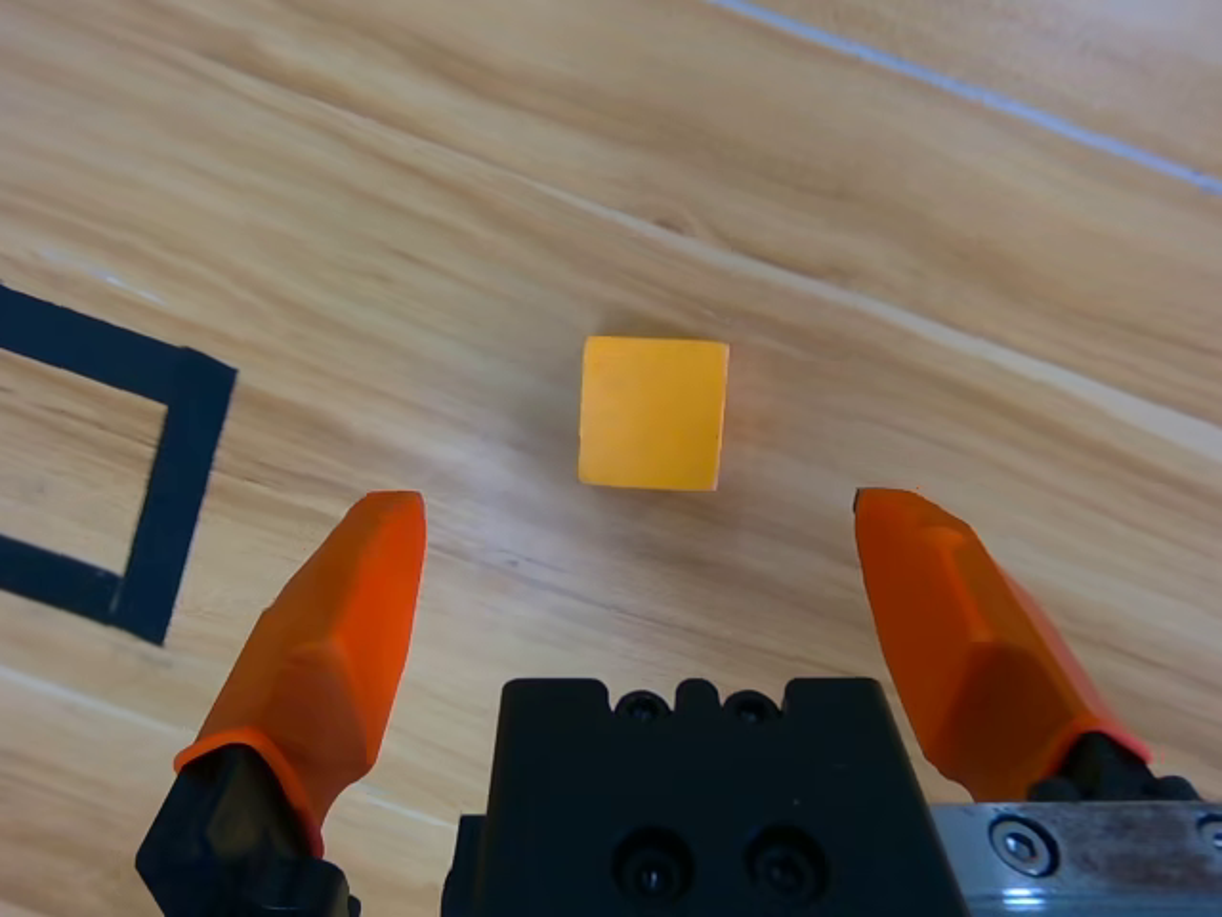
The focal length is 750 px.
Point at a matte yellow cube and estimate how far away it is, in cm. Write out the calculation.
Pixel: (652, 390)
Endpoints: (648, 488), (656, 338)
Size in the image = sqrt((656 - 648)^2 + (488 - 338)^2) = 150 px
Physical size ≈ 4.0 cm
Distance from the camera = focal length * physical size / size in the image = 750 * 4.0 / 150 = 20.0 cm
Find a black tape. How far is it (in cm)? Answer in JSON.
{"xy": [128, 362], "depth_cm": 24.3}
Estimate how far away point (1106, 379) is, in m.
0.232
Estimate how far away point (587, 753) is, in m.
0.074
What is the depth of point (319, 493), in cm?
24.8
